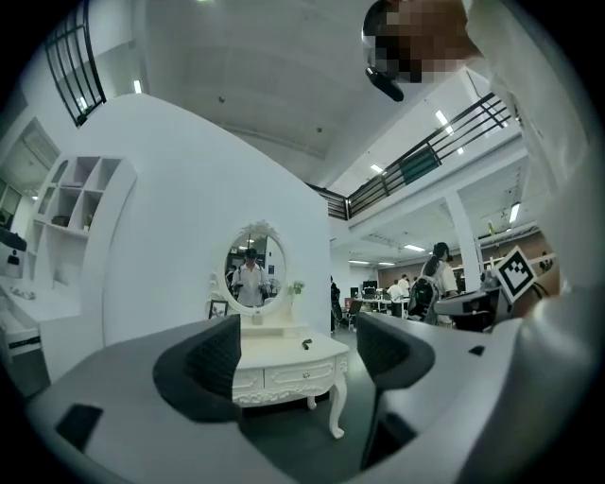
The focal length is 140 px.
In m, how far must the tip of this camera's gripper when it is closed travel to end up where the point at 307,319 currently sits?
1.13

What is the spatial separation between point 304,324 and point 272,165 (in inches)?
60.05

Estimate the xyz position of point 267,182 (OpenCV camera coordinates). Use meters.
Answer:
(-0.332, -0.586, 1.299)

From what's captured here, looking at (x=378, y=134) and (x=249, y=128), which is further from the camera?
(x=249, y=128)

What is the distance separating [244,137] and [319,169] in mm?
3122

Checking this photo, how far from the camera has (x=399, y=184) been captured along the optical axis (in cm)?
268.3

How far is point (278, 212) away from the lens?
124.9cm

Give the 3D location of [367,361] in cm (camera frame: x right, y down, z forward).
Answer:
(3.6, 6.6, 6.2)

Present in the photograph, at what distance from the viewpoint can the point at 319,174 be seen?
17.981 ft

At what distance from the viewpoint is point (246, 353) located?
1.972 feet

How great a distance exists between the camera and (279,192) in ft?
4.34

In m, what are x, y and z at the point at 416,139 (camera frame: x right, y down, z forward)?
(3.465, -3.170, 3.063)

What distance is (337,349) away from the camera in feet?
2.32

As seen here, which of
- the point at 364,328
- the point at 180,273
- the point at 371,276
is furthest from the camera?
the point at 371,276

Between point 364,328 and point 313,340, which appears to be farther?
point 313,340

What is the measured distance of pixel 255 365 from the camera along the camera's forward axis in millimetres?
498

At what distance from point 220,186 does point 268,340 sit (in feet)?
4.13

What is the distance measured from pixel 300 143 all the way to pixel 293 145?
0.25 meters

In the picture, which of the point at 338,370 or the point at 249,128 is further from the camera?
the point at 249,128

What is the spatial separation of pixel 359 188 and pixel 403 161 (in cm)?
139.6

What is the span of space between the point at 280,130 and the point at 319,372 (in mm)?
5752

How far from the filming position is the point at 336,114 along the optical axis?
11.195 feet

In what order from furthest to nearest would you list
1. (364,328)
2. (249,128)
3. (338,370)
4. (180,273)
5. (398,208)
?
(249,128) > (398,208) > (180,273) > (338,370) > (364,328)

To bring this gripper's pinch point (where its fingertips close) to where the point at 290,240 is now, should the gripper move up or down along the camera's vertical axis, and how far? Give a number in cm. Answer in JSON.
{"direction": "up", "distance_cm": 7.7}

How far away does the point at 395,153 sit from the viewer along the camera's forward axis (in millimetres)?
3859

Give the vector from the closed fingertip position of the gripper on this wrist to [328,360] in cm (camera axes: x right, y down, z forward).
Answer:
(13.1, 57.4, 51.9)

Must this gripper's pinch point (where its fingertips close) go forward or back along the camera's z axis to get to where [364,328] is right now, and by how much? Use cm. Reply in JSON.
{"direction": "back", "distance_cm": 3.5}
